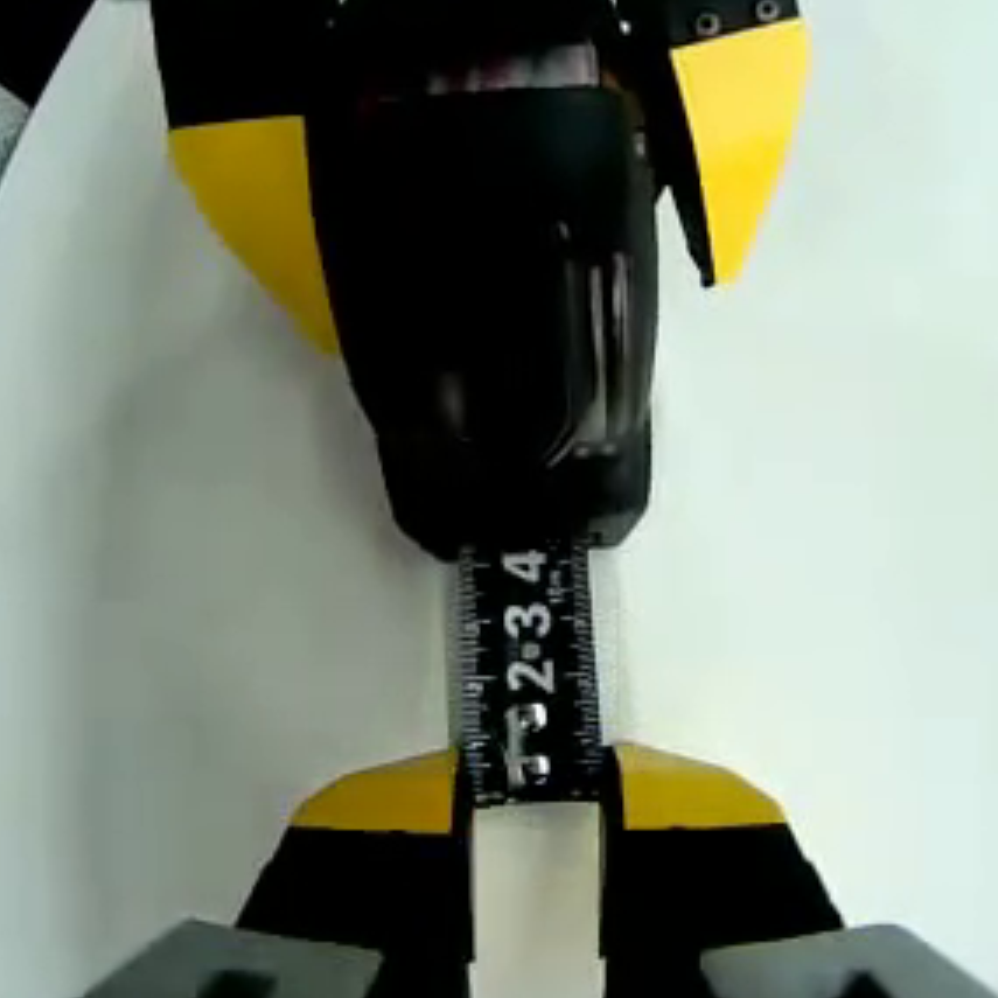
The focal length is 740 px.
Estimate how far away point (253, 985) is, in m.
0.047
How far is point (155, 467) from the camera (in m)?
0.151
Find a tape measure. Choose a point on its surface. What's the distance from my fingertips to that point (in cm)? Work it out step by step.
Where the fingertips would meet: at (565, 744), depth ≈ 12.5 cm
Tape measure: at (527, 695), depth ≈ 11.9 cm
Ahead = object depth - fingertip depth = 11.9 - 12.5 = -0.6 cm
Right of the fingertips ≈ -0.7 cm
Down from the fingertips ≈ -1.3 cm
Distance = sqrt(ahead^2 + right^2 + down^2) = sqrt((-0.6)^2 + (-0.7)^2 + (-1.3)^2) = 1.6 cm
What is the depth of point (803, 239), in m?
0.169
